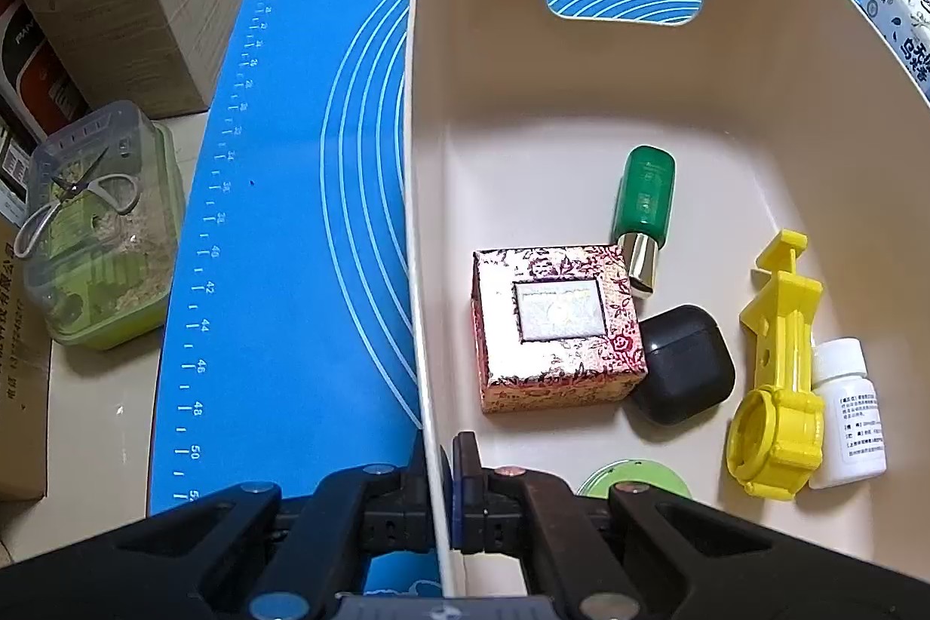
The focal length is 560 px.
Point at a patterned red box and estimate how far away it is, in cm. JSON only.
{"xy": [554, 325], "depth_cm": 20.0}
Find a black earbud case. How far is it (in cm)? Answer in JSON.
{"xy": [682, 365], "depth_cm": 20.7}
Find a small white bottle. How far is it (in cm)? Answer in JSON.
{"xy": [850, 414], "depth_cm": 18.7}
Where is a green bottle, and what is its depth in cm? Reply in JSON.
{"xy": [643, 197], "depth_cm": 24.3}
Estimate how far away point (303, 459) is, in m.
0.22
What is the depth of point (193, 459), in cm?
21.8
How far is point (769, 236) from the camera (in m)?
0.26
